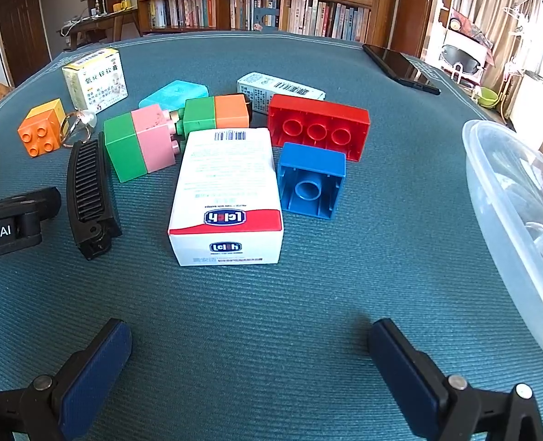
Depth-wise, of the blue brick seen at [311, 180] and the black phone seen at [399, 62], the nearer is the blue brick.
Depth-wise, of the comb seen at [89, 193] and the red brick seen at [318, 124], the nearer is the comb.
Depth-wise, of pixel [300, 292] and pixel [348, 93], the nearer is pixel [300, 292].
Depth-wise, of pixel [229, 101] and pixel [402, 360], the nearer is pixel [402, 360].
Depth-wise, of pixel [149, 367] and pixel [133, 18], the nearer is pixel [149, 367].
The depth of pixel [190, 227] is four inches.
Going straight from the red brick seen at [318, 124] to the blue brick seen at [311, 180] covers two inches.
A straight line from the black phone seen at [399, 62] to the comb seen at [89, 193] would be eighteen inches long.
